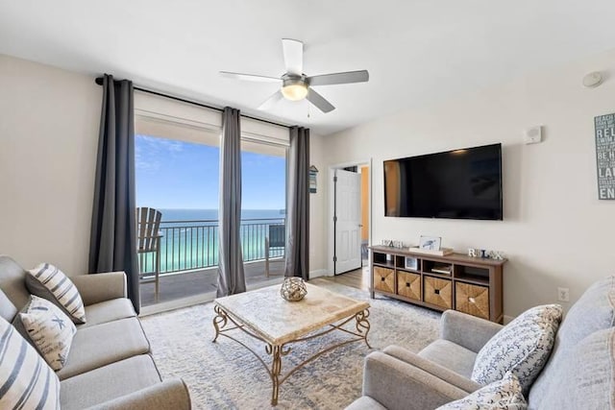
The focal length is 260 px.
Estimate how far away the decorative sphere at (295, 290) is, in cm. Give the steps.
Edges: (279, 290), (307, 290)
Actual size ≈ 23.9 cm
Size in pixels = 307 - 279 = 28 px
Distance from the camera = focal length × actual size / size in pixels = 260 × 23.9 / 28 = 221.9 cm
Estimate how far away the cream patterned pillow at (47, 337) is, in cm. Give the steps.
Edges: (22, 308), (66, 362)
Actual size ≈ 36.0 cm
Size in pixels = √((66 - 22)² + (362 - 308)²) = 70 px
Distance from the camera = focal length × actual size / size in pixels = 260 × 36.0 / 70 = 133.7 cm
